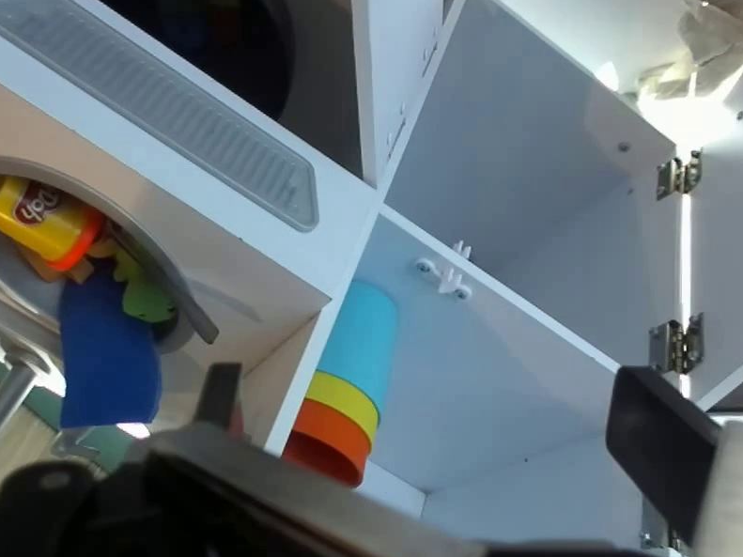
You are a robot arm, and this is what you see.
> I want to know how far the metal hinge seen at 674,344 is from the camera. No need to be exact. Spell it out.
Four hundred ninety-three millimetres.
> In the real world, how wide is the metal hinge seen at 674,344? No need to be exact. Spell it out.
Thirty-six millimetres.
